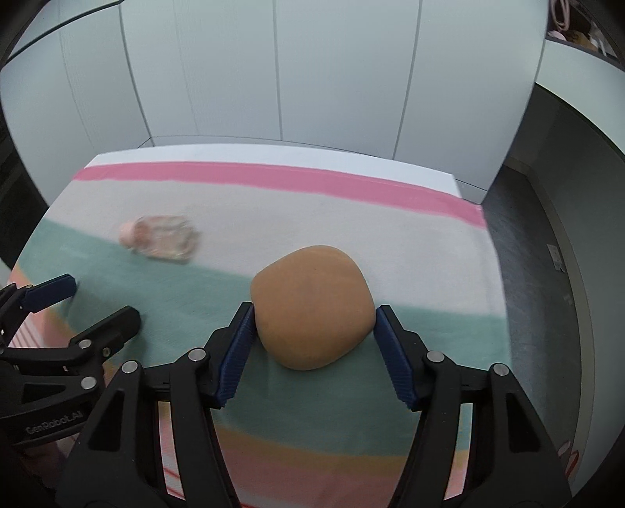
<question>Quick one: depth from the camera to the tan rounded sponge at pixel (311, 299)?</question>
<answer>10.8 cm</answer>
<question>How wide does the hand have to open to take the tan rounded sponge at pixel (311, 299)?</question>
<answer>5.6 cm</answer>
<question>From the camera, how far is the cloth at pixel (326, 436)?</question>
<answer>7.9 cm</answer>
